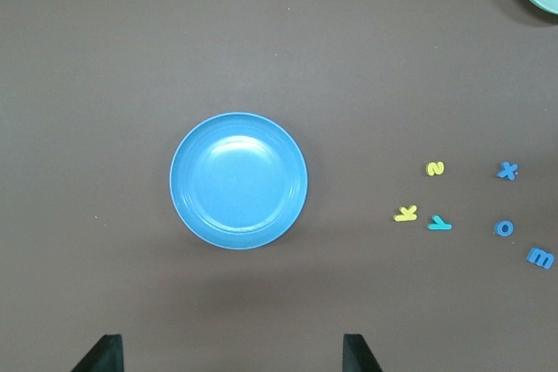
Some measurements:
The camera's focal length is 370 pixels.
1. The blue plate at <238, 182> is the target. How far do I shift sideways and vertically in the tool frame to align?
1.8 cm left; 5.6 cm up.
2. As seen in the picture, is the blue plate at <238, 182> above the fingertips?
Yes.
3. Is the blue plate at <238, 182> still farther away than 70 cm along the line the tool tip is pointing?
No.
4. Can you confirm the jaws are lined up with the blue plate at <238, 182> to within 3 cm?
No.
